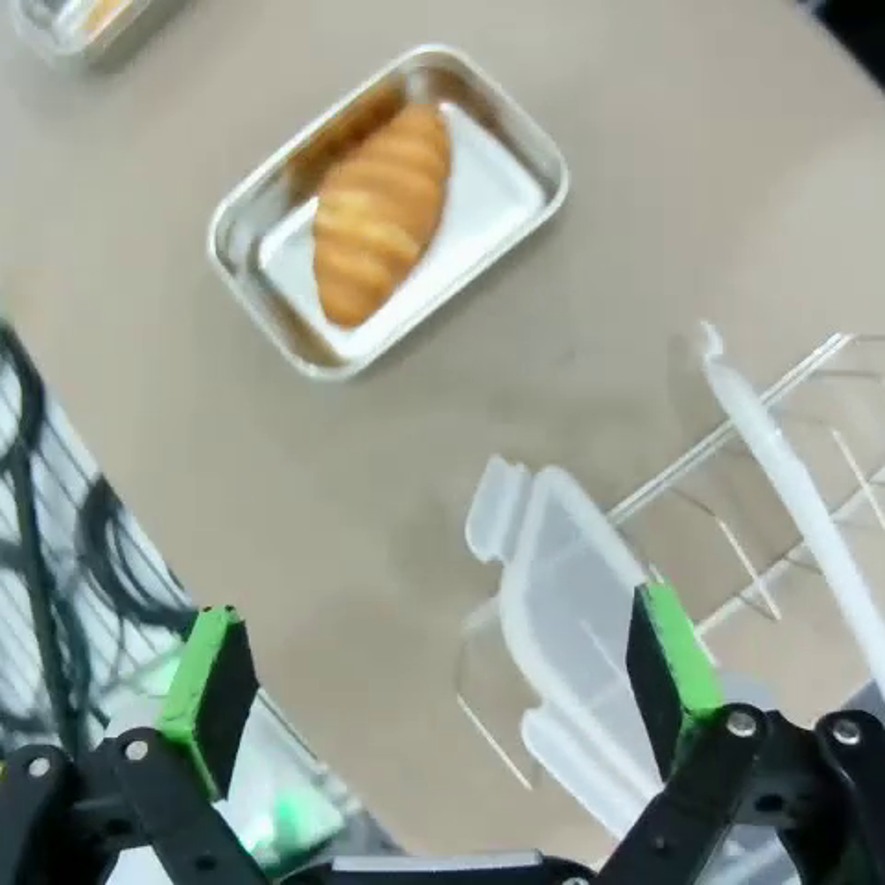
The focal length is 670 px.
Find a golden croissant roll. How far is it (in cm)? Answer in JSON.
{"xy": [380, 201], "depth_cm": 34.9}
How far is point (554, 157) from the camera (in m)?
0.335
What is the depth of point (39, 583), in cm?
58.7
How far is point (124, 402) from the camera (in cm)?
42.9
